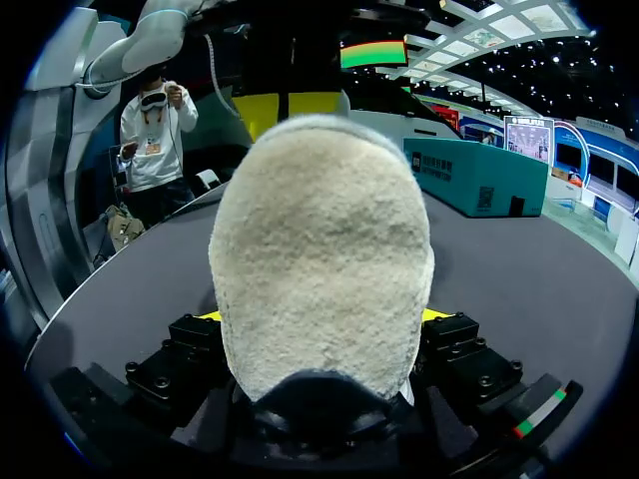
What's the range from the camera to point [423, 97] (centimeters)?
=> 410.2 cm.
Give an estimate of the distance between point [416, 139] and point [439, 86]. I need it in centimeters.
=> 574.5 cm.
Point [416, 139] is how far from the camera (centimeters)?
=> 51.3 cm.
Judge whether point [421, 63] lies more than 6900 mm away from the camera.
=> No.
